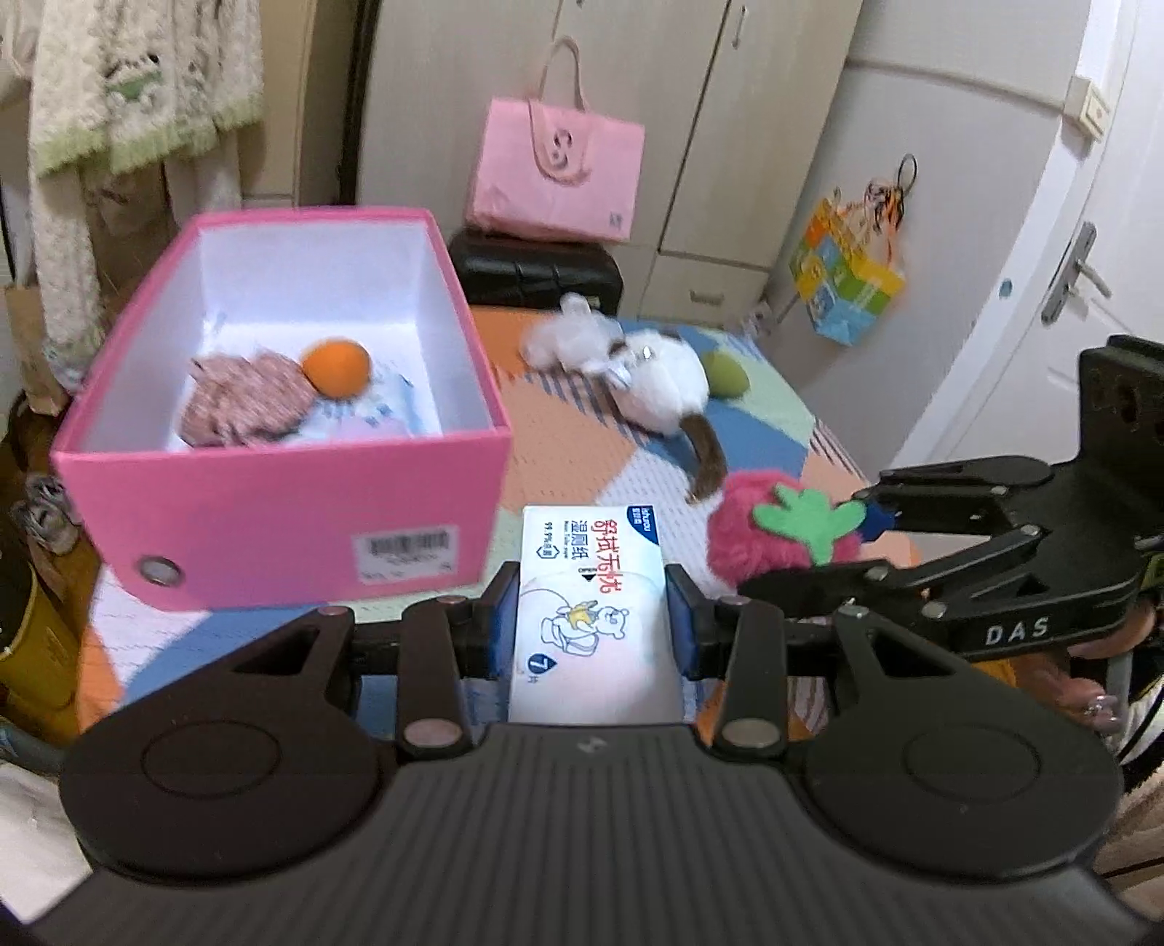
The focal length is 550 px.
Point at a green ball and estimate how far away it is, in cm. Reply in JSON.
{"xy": [728, 374], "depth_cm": 47.3}
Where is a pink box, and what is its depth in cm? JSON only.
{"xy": [292, 525], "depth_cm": 20.5}
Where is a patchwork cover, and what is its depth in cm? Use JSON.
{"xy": [583, 437], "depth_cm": 40.4}
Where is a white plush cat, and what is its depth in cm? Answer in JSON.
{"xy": [655, 379], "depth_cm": 39.1}
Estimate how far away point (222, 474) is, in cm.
17.4
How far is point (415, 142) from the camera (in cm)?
92.8
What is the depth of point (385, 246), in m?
0.405
